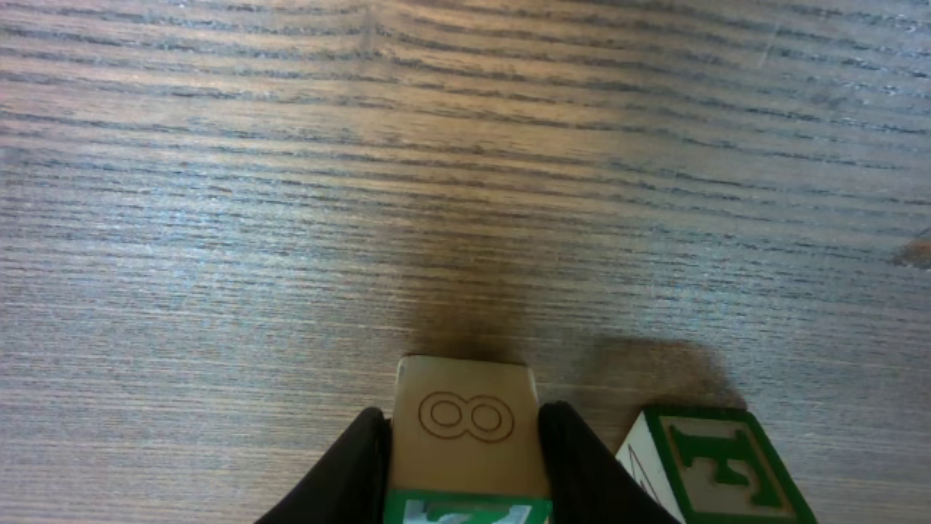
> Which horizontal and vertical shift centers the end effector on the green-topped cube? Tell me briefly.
Roughly 0.001 m to the right and 0.006 m up.
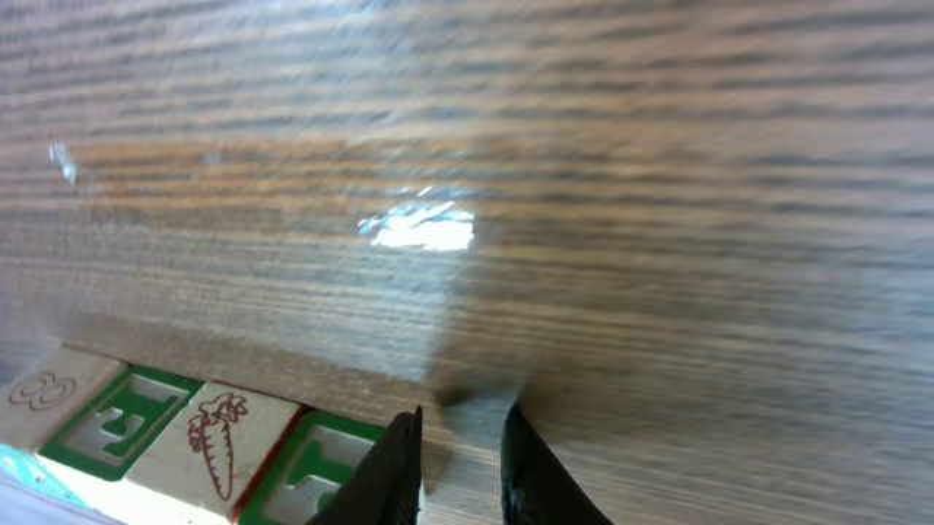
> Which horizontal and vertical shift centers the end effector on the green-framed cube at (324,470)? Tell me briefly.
Roughly 0.030 m to the left and 0.012 m down.
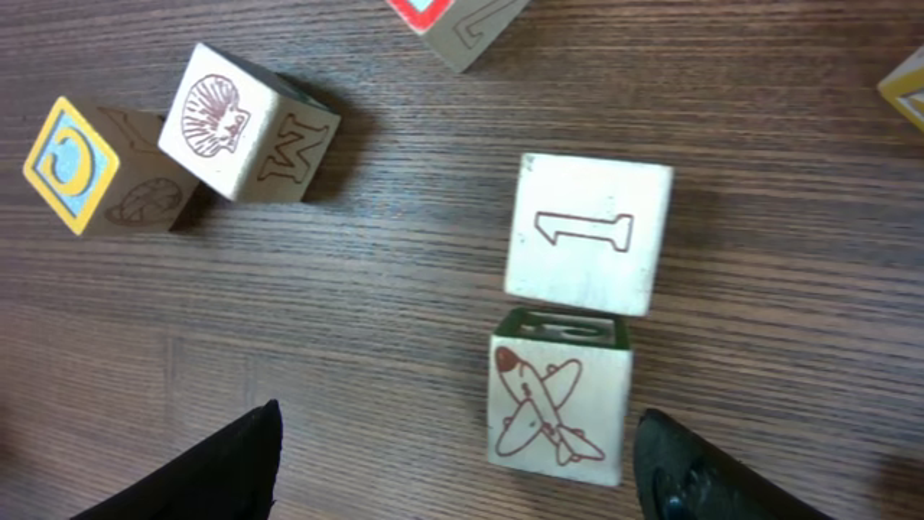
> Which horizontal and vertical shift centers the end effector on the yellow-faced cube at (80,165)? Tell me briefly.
Roughly 0.107 m to the left and 0.041 m up.
